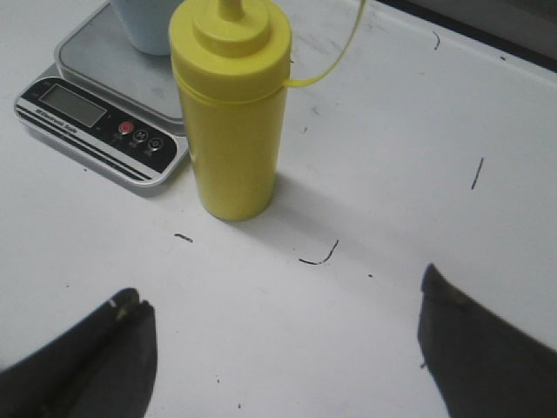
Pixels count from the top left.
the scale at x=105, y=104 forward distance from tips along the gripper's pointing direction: 26.5 centimetres.
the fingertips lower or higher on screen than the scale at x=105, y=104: Lower.
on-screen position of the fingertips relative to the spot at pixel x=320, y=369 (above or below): Above.
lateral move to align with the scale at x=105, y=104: 14.7 centimetres to the left.
